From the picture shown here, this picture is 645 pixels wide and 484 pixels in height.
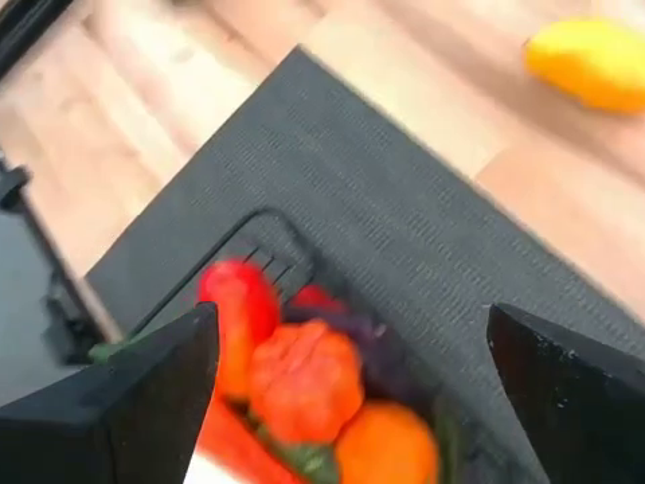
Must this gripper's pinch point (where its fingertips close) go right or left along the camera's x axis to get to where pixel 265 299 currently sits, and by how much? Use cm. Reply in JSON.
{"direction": "left", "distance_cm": 5.0}

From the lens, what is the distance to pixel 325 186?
432 millimetres

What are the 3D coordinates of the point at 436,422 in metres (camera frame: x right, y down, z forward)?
(0.079, 0.126, 0.301)

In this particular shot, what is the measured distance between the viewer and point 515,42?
408 millimetres

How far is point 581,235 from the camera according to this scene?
0.356 m

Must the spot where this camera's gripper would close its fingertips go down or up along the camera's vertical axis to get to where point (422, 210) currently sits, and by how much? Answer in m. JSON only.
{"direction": "up", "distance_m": 0.048}

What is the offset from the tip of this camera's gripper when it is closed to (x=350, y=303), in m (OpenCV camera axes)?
(0.016, 0.037, 0.289)

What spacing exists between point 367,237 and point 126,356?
34.4 cm

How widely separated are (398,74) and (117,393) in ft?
1.420

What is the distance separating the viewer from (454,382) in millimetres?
358

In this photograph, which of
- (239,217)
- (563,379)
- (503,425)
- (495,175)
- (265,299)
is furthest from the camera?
(239,217)

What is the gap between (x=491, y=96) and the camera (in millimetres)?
404

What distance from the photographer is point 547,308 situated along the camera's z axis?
1.151ft

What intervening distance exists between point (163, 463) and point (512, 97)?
41.7 centimetres

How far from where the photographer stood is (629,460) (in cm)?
6.5

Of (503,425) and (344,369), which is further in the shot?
(503,425)

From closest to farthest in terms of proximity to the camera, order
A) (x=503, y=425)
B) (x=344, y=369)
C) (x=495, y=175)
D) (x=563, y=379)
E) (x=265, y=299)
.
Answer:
(x=563, y=379) → (x=344, y=369) → (x=265, y=299) → (x=503, y=425) → (x=495, y=175)

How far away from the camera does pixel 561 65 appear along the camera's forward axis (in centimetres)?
34.8

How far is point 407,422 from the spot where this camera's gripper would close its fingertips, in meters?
0.199

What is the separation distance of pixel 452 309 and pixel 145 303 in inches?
12.39

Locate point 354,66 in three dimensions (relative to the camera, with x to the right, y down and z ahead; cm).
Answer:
(3.3, -18.3, 45.3)

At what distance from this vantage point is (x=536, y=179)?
0.376 metres

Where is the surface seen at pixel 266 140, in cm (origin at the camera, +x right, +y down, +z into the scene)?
(-6.0, -10.8, 46.4)

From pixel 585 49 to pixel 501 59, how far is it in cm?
8.1

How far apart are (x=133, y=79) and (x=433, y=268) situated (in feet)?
1.427

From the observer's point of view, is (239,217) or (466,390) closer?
(466,390)

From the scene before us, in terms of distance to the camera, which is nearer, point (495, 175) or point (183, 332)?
point (183, 332)
